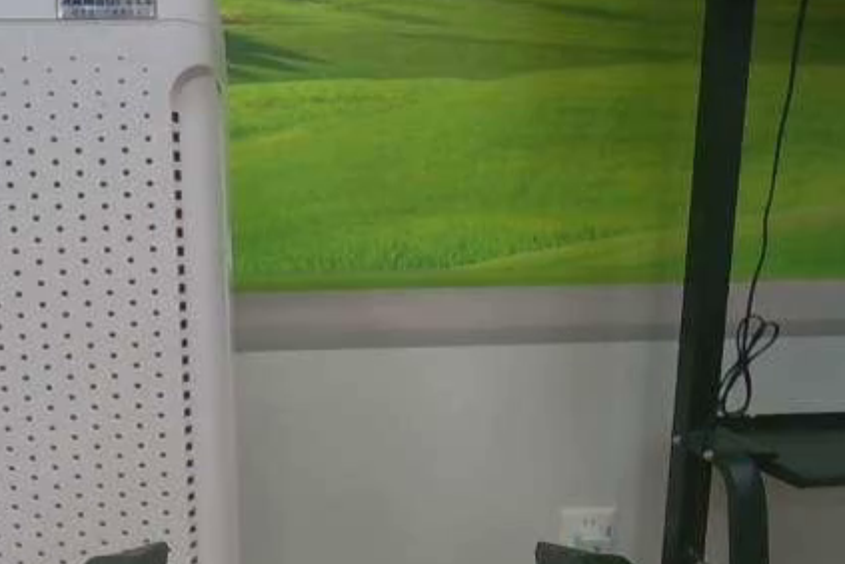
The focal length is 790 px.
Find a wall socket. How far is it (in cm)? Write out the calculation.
Position in the image: (586, 527)
Endpoints: (560, 529), (614, 529)
Size in the image = 614 - 560 = 54 px
Real size ~ 8.2 cm
Distance = focal length * real size / size in the image = 790 * 8.2 / 54 = 120.0 cm
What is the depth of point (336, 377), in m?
1.129
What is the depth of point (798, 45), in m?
1.058
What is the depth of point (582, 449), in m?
1.168
